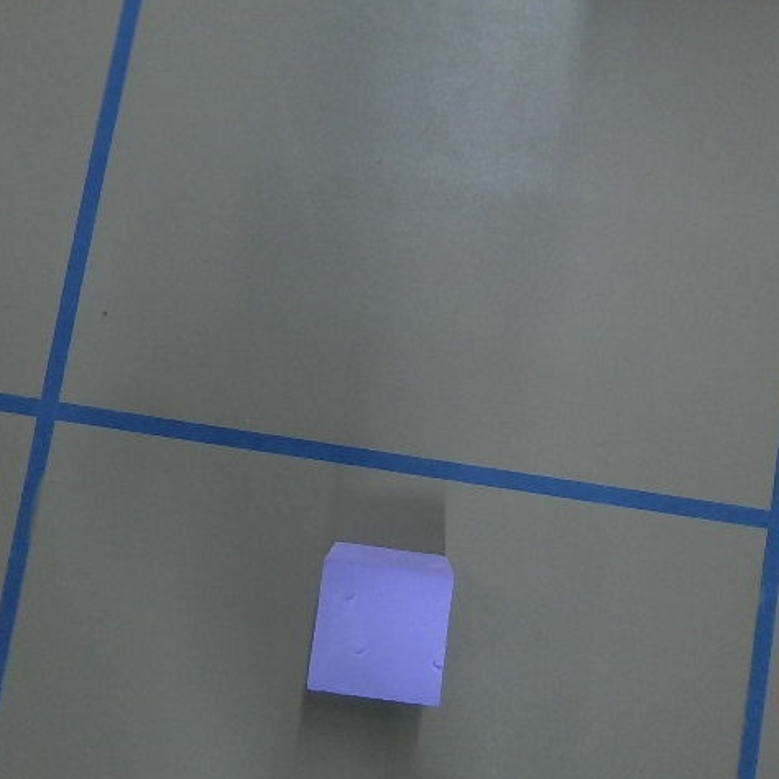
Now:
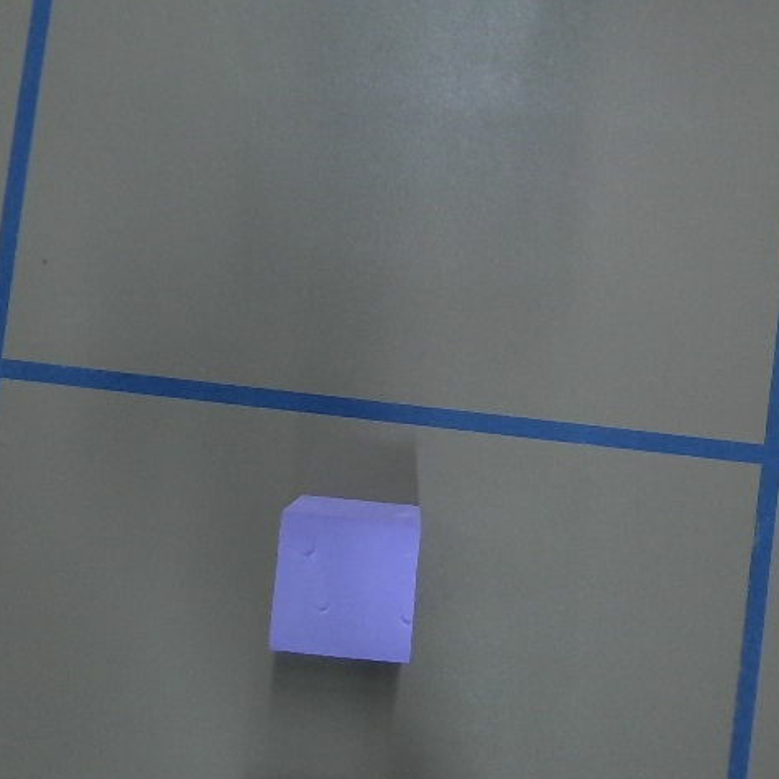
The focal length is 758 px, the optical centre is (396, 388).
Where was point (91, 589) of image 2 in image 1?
[131, 624]
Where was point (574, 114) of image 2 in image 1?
[601, 199]
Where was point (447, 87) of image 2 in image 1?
[486, 170]
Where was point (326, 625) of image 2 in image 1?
[362, 667]
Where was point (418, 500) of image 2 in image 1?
[444, 550]
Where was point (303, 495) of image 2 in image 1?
[339, 542]
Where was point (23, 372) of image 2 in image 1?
[78, 415]
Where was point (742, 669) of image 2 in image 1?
[745, 724]
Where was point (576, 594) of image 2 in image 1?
[591, 646]
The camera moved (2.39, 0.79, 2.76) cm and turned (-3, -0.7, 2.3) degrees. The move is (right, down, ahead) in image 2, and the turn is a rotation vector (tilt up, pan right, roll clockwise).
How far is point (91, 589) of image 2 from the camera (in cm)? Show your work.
Same point in image 1: (131, 624)
Lens distortion: small
With the camera's turn undone = (131, 624) rotated by (3, 0.7, -2.3) degrees = (154, 590)
Shift in x = 154 - 91 = 63 px
Pixels from centre = 154 - 396 = -242 px
Depth = (focal length * move right - pixels from centre * move ahead) / shift = (758 * 2.39 - (-242) * 2.76) / 63 = (1811.62 - (-667.92)) / 63 = 2479.54 / 63 = 39.4 cm
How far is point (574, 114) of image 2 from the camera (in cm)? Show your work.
Same point in image 1: (601, 199)
Lens distortion: small
With the camera's turn undone = (601, 199) rotated by (3, 0.7, -2.3) degrees = (605, 147)
Shift in y = 147 - 114 = 33 px
Pixels from centre = 147 - 388 = -241 px
Depth = (focal length * move down - pixels from centre * move ahead) / shift = (758 * 0.79 - (-241) * 2.76) / 33 = (598.82 - (-665.16)) / 33 = 1263.98 / 33 = 38.3 cm
